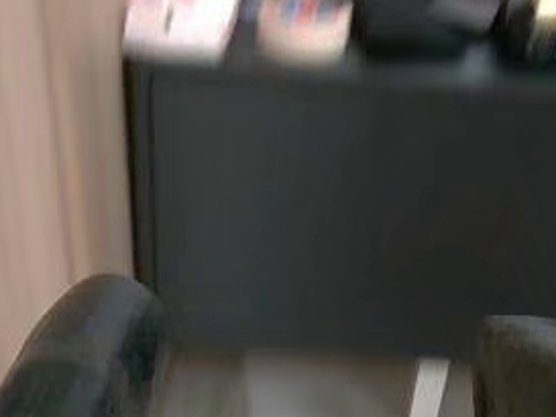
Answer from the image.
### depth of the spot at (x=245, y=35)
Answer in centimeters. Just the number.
85.7

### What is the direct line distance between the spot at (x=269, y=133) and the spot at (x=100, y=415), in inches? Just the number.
30.1

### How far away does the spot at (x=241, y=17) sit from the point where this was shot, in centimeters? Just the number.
89.2

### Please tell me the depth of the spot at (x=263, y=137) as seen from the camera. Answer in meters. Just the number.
0.830

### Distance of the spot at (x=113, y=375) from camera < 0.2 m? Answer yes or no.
Yes.

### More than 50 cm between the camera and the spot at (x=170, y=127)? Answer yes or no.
Yes.

